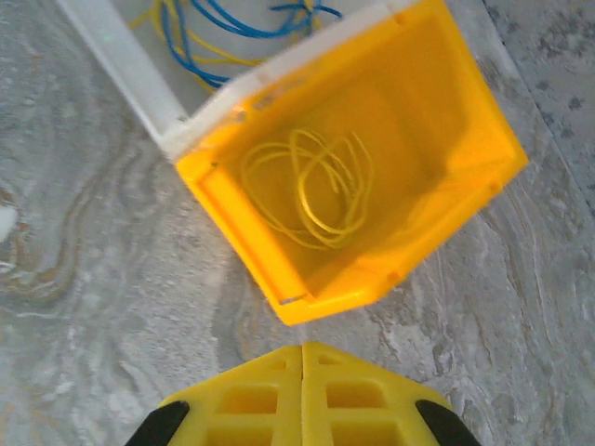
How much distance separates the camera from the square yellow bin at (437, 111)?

25.2 cm

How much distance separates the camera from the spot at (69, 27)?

22.4 cm

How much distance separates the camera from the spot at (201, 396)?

6.6 cm

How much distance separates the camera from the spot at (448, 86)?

23.2 cm

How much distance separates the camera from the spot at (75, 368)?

21.5 cm

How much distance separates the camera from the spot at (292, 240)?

25.0 cm

